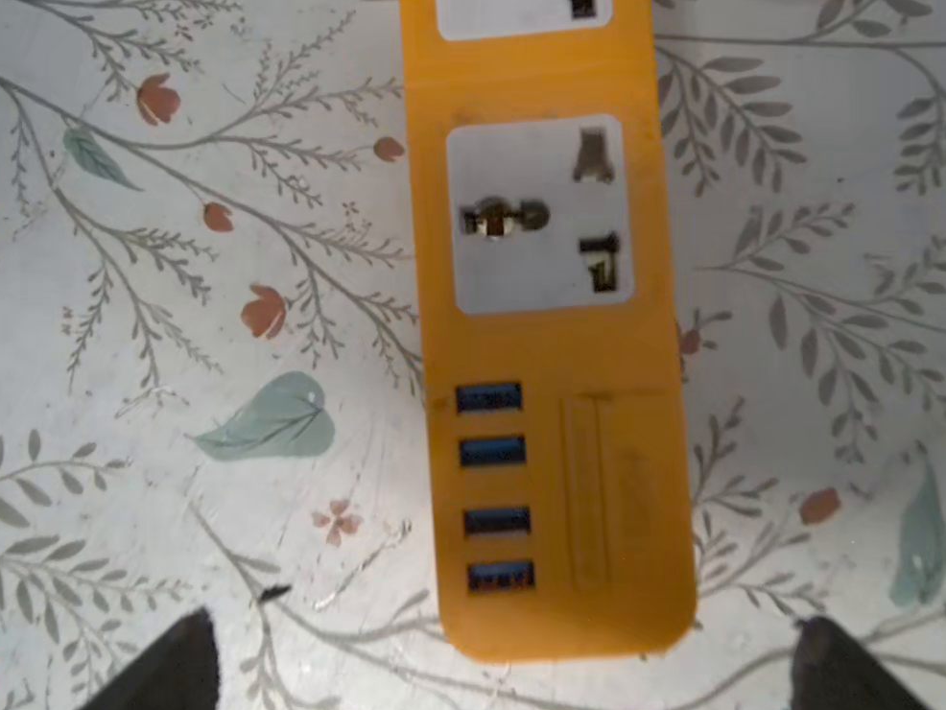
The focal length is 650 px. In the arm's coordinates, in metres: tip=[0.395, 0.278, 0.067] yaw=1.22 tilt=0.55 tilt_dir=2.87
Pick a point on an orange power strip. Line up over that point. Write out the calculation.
Orange power strip: at (564, 556)
Spot straight below the gripper: (509, 581)
Gap right in the picture ≈ 0.011 m
Gap up in the picture ≈ 0.005 m
Picture right, in the arm's axes = (cos(yaw), sin(yaw)) = (cos(1.22), sin(1.22)) = (0.344, 0.939)
Picture up, in the arm's axes = (-sin(yaw), cos(yaw)) = (-0.939, 0.344)
Move = gap right · picture right + gap up · picture up = 0.011 · (0.344, 0.939) + 0.005 · (-0.939, 0.344) = (-0.001, 0.012) m
Target = tip + move = (0.395, 0.278) + (-0.001, 0.012) = (0.394, 0.290) m
Distance to move = √((-0.001)² + 0.012²) = 0.012 m
Already lined up (within 0.02 m)? 0.012 < 0.02, so yes
